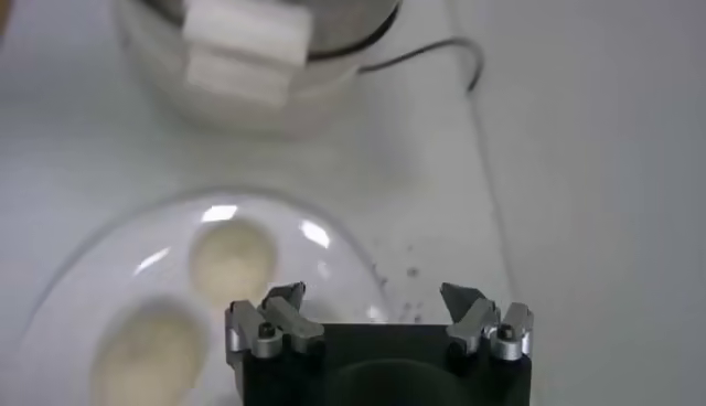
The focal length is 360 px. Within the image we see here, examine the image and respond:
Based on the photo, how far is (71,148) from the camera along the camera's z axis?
350mm

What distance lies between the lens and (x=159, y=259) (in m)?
0.33

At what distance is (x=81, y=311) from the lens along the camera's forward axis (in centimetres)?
30.1

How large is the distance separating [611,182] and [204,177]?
438mm

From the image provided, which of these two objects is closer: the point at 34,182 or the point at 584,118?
the point at 34,182

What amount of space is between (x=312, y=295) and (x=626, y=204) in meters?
0.34

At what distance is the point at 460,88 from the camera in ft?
1.71

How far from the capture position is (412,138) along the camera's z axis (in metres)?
0.47

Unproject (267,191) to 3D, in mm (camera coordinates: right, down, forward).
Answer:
(-95, -14, 383)

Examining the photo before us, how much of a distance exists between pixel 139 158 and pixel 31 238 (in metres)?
0.11

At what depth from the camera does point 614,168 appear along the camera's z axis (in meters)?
0.39

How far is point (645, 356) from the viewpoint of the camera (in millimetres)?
346

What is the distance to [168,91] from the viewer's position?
39.5 cm

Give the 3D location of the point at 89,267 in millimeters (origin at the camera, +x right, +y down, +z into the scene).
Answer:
(-231, 54, 309)

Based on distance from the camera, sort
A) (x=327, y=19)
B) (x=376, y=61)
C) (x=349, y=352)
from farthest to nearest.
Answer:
(x=376, y=61)
(x=327, y=19)
(x=349, y=352)

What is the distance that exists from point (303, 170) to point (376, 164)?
3.59 inches

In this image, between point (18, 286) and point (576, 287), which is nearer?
point (18, 286)

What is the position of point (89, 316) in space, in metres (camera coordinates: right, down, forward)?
(-0.226, 0.094, 0.303)

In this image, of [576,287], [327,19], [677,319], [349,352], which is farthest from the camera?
[576,287]

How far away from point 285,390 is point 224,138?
1.080 ft

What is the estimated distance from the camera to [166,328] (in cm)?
32.3

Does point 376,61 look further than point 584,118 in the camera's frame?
Yes

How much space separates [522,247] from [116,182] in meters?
0.47
